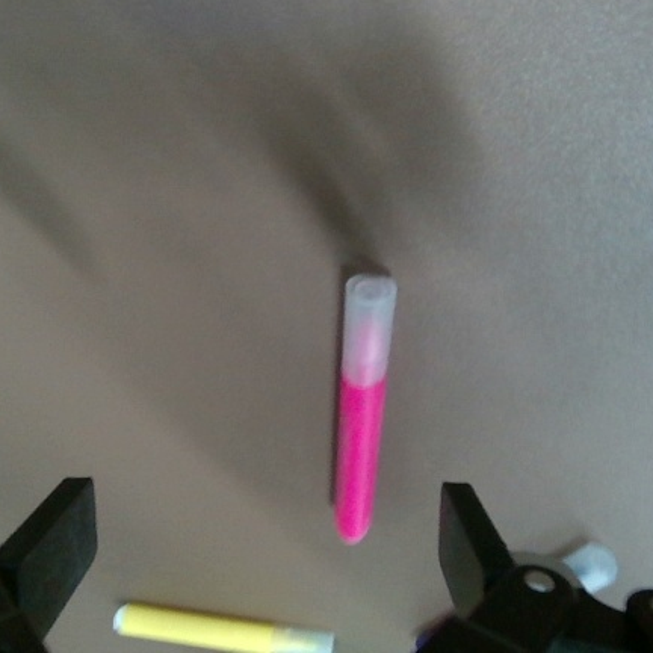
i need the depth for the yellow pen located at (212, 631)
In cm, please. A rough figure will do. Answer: Depth: 34 centimeters.
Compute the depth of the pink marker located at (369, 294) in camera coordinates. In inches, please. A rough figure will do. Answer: That's 7 inches.
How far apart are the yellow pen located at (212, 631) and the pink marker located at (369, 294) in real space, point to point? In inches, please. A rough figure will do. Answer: Just about 10 inches.
